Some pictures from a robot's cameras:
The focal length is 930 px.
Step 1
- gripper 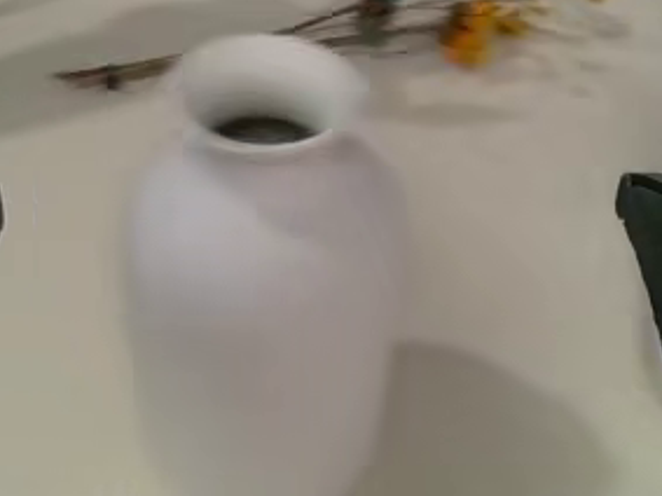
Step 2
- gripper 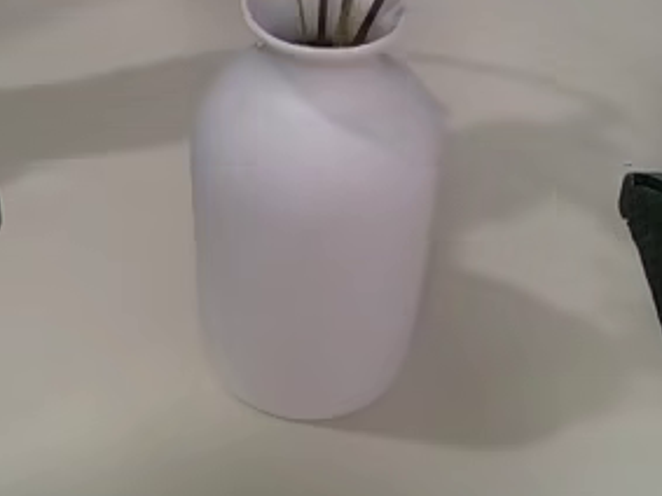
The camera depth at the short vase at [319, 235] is 25.8 cm.
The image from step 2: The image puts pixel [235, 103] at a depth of 25.2 cm.
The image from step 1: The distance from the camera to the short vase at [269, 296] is 21.7 cm.
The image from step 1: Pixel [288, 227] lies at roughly 21.0 cm from the camera.
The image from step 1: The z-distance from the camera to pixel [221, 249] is 21.4 cm.
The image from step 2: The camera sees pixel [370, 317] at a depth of 28.4 cm.
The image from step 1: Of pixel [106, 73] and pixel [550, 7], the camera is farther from pixel [550, 7].
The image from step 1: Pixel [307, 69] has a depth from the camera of 22.8 cm.
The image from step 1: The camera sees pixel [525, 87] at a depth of 44.4 cm.
